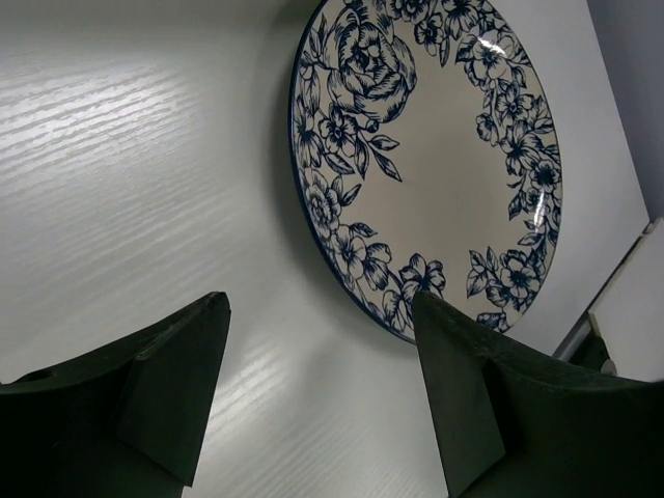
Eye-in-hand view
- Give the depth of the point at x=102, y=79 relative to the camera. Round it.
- 15 centimeters
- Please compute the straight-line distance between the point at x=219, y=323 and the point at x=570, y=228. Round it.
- 31 centimeters
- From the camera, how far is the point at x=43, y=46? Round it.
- 14 centimeters
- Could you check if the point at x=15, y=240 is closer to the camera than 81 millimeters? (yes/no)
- no
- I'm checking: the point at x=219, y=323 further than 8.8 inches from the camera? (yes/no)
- no
